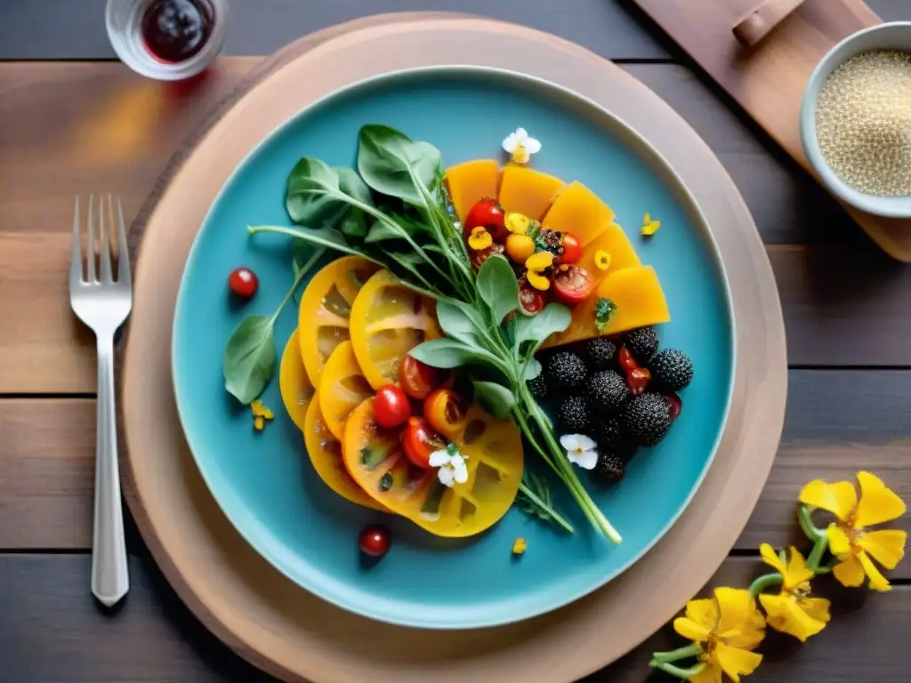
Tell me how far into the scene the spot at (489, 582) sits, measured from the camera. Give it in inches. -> 25 in.
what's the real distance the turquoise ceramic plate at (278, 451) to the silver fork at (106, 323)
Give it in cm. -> 11 cm.
